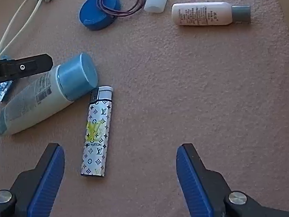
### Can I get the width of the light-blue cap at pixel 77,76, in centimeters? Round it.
4 cm

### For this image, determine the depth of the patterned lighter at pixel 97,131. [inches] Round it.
8 in

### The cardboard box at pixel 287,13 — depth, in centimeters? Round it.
16 cm

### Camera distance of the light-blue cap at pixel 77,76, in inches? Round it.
9 in

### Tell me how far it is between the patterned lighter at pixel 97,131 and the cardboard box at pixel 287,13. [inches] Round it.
7 in

